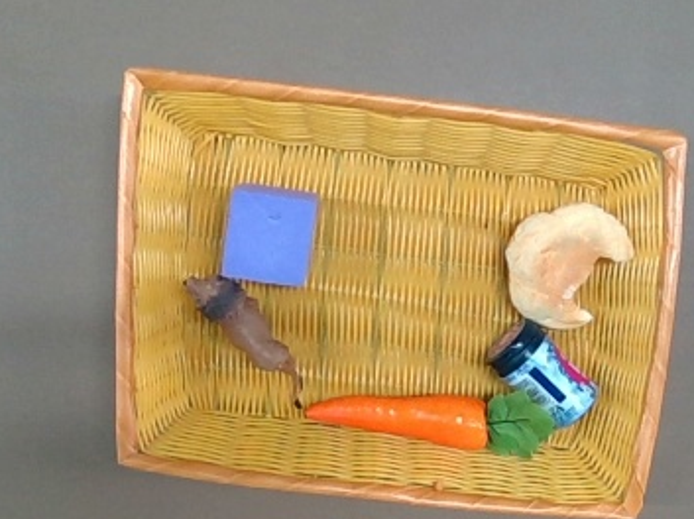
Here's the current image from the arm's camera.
A list of the two items meant to run from left to right was accidentally written right to left. Which item heads that mistaken list, the cube at (270, 227) or the carrot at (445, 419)?
Answer: The carrot
Claim one says the yellow tray at (423, 183) is the smaller object; claim two says the cube at (270, 227) is the smaller object. Which is right, claim one or claim two?
Answer: Claim two
Which would leave more of the scene visible when the robot holds it up to its camera, the yellow tray at (423, 183) or the cube at (270, 227)?
Answer: The cube
Which way, left or right in the camera's view, would the cube at (270, 227) move if kicked on the side turned toward the carrot?
Answer: Left
